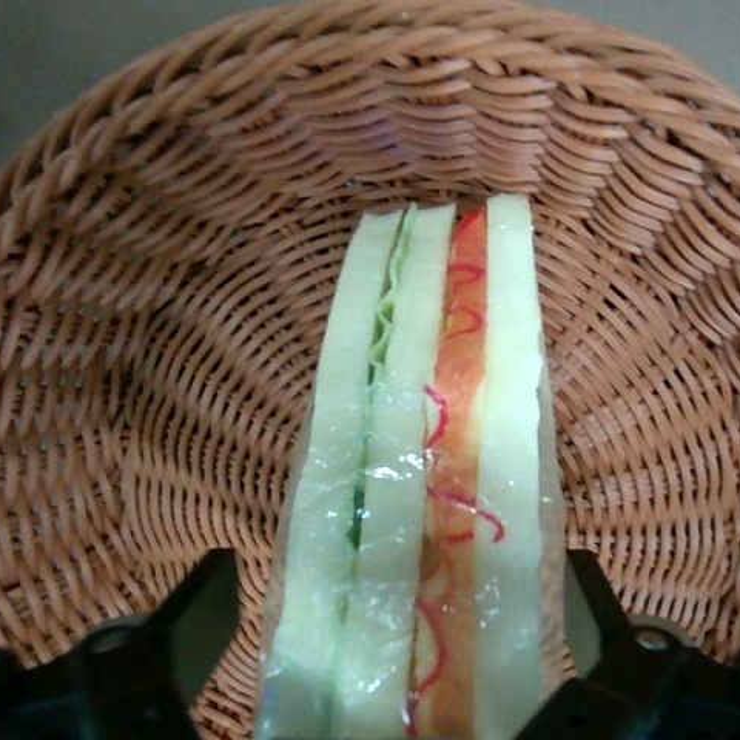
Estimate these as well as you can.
1. pointing at the white-bread triangular sandwich at pixel (421, 509): required horizontal and vertical move
Measure in millimeters. Tell me briefly.
Jog 5 millimeters to the right and 36 millimeters up.
2. gripper has to go left to reach the round reddish-brown wicker basket at pixel (144, 387)? Answer yes or no.
yes
3. find the forward offset of the round reddish-brown wicker basket at pixel (144, 387) from the fingertips along the tool axis
Measure in millimeters. Tell me briefly.
I'd say 48 millimeters.
4. I want to point straight at the round reddish-brown wicker basket at pixel (144, 387). In my camera view, up or down? Tell me briefly.
Up from the camera's view.
